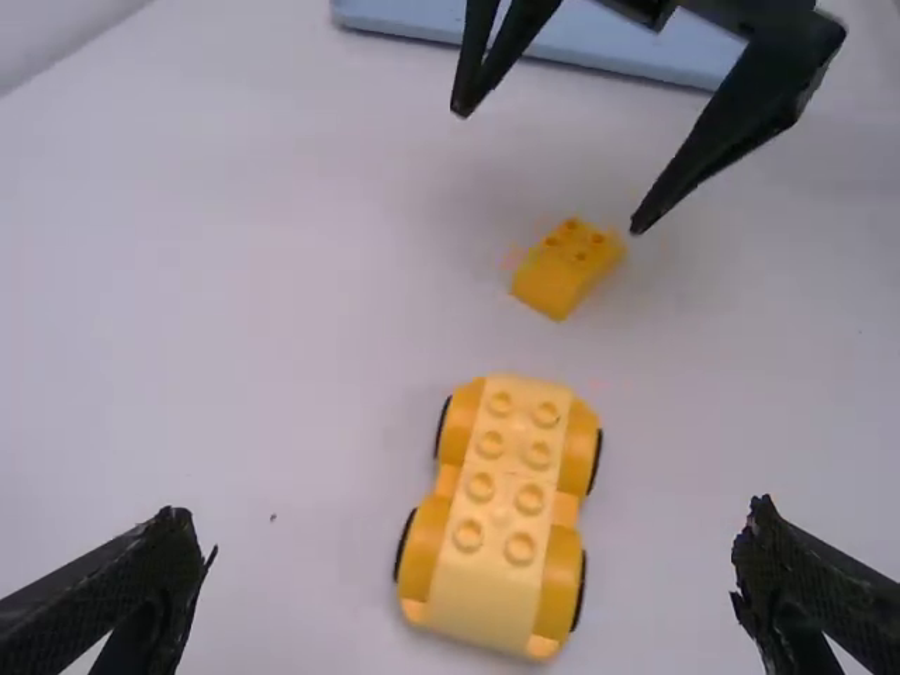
Input: I'm curious how wide the car is.
Output: 5.3 centimetres
Input: How long is the car in reality?
Output: 9.0 centimetres
Input: Give me the range from the camera to the car.
Output: 16.9 centimetres
